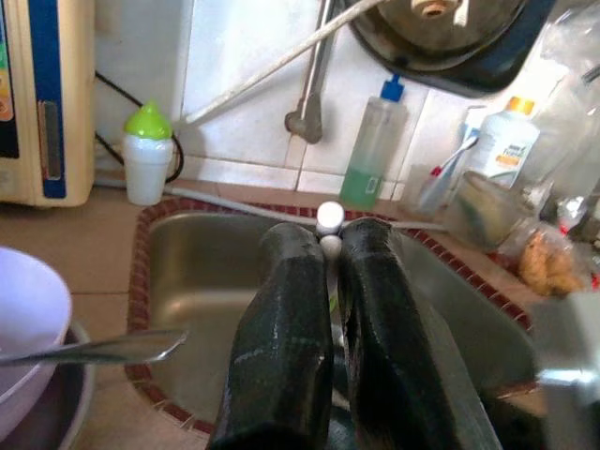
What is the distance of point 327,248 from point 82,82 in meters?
0.331

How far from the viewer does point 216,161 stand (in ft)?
1.844

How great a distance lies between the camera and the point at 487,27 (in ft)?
1.700

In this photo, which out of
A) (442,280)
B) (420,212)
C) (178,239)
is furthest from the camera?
(420,212)

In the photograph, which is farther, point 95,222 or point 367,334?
point 95,222

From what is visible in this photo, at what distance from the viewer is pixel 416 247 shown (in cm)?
59.0

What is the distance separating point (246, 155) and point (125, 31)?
0.218m

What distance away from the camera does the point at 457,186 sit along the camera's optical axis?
23.96 inches

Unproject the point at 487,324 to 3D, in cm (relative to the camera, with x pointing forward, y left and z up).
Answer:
(47.5, -23.4, -12.5)

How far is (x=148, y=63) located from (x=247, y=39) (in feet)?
0.431

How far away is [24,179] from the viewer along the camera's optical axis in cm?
33.6

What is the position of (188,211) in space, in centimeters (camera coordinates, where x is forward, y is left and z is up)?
(48.3, 14.5, 1.9)

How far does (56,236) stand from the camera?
1.162 feet

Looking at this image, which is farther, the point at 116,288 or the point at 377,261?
the point at 116,288

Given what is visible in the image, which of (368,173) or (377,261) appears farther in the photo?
(368,173)

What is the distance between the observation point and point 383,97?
576 millimetres

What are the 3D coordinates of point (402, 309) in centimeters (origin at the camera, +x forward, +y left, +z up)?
(6.3, -1.7, -1.4)

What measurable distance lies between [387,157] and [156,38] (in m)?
0.369

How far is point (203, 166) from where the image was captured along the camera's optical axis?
1.832 ft

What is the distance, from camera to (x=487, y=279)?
509 mm

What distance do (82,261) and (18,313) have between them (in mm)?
128

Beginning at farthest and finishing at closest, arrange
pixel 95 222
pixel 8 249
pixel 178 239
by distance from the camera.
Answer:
1. pixel 178 239
2. pixel 95 222
3. pixel 8 249

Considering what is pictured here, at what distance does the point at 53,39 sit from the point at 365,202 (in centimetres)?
45.5
